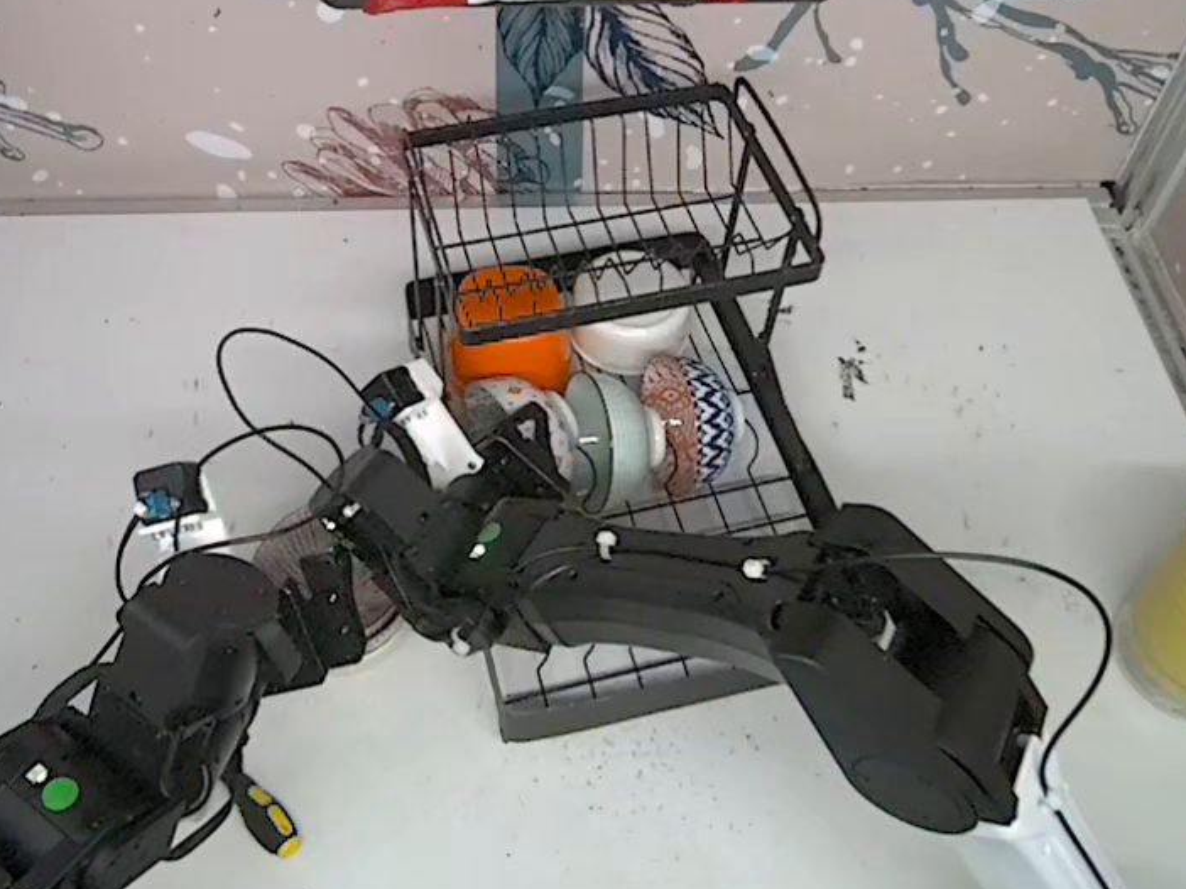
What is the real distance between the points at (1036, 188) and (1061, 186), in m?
0.025
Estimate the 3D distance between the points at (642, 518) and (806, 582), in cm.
41.6
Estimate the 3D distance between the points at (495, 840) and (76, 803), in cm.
38.7
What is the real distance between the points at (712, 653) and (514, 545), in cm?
14.5
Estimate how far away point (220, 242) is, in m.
1.227
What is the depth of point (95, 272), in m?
1.206
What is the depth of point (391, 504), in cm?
74.4
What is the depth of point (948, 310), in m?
1.153
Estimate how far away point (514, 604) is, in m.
0.674
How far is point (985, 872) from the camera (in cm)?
58.4
